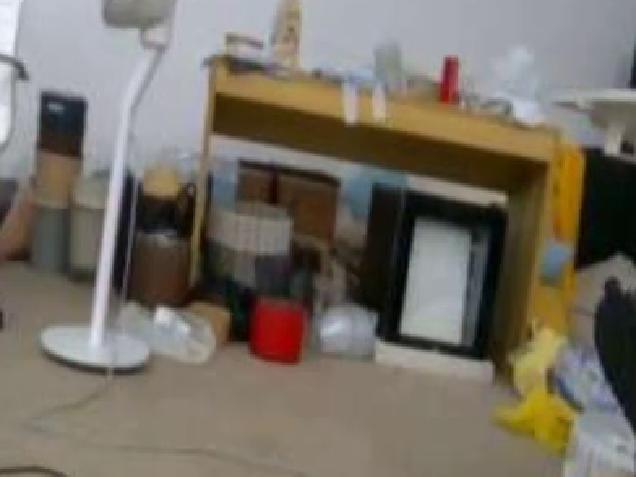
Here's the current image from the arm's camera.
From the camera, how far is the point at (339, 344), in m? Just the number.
2.95
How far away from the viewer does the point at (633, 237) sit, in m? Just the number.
4.11
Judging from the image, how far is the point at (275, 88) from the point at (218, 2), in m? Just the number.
1.04
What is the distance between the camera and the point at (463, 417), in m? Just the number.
2.59
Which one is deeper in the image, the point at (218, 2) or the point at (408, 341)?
point at (218, 2)
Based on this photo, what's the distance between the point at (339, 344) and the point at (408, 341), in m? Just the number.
0.29
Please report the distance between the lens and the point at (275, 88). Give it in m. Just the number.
3.07
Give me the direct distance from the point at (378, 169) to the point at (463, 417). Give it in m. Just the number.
1.39
